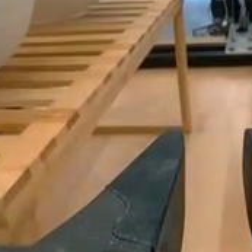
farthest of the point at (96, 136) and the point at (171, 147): point at (96, 136)
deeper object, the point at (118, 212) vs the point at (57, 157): point at (57, 157)
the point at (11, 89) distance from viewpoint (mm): 258
